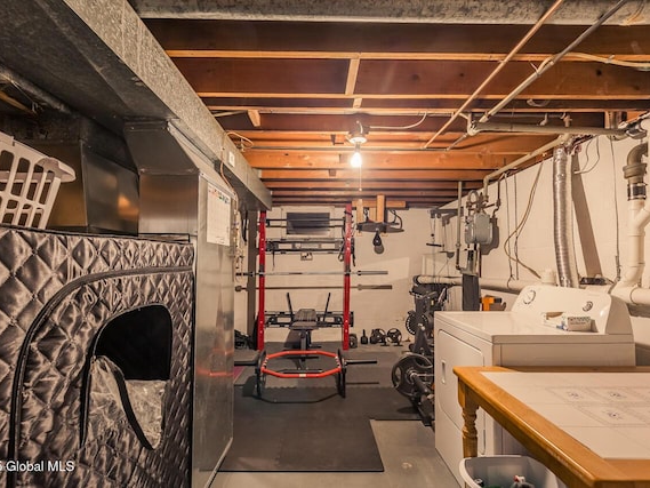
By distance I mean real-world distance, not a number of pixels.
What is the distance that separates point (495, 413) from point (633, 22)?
1.49 metres

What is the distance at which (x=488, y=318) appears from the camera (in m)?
2.17

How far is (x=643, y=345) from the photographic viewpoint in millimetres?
1904

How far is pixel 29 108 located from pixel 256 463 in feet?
7.76

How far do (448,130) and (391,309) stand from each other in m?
3.65

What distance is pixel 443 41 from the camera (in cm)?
152

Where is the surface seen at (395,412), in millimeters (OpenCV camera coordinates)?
(630, 1491, 3030)

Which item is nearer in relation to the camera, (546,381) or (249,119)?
(546,381)

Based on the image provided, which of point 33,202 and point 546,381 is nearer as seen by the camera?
point 33,202

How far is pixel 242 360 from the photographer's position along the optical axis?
447 cm

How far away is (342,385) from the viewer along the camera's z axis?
3.39 m

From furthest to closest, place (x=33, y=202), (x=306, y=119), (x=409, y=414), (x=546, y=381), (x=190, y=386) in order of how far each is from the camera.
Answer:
1. (x=409, y=414)
2. (x=306, y=119)
3. (x=190, y=386)
4. (x=546, y=381)
5. (x=33, y=202)

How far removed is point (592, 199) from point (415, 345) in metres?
2.02

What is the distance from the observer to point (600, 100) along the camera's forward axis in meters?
2.03

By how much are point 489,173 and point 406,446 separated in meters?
2.85

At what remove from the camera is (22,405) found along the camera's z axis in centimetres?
77

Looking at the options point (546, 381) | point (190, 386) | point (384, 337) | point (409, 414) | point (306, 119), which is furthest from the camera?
point (384, 337)

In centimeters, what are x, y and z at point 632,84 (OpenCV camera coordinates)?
(164, -85, 182)

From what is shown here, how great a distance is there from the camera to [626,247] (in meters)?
2.03

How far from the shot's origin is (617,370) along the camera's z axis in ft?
5.11

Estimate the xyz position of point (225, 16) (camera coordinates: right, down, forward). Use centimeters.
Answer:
(-36, -82, 123)

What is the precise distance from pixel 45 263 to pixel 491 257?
3973 millimetres

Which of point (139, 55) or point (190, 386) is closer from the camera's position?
point (139, 55)
